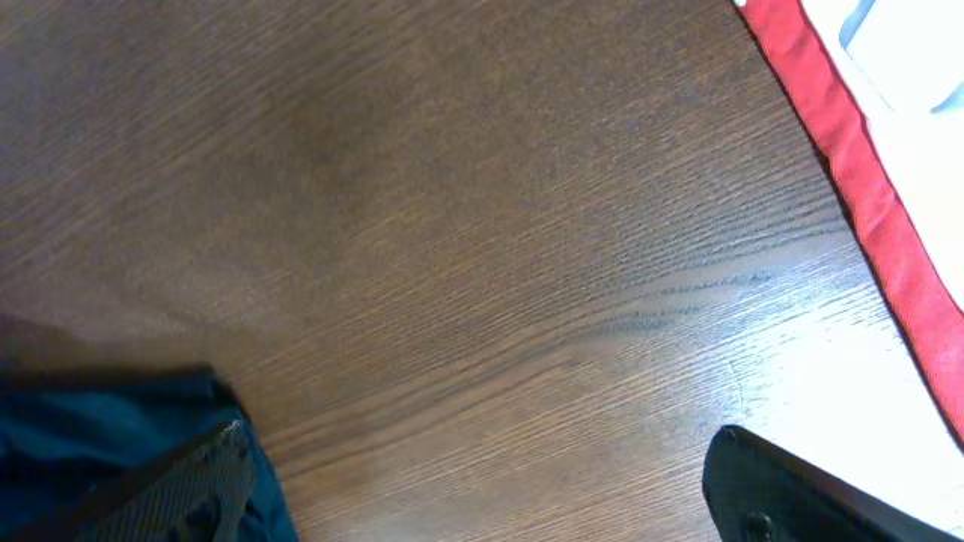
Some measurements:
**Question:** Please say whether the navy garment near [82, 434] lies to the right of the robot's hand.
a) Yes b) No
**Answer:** b

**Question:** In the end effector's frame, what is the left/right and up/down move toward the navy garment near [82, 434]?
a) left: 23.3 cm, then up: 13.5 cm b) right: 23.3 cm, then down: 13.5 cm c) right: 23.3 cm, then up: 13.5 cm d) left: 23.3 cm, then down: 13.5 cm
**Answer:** d

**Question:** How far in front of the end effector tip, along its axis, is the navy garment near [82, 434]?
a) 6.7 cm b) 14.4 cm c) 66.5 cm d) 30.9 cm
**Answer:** b

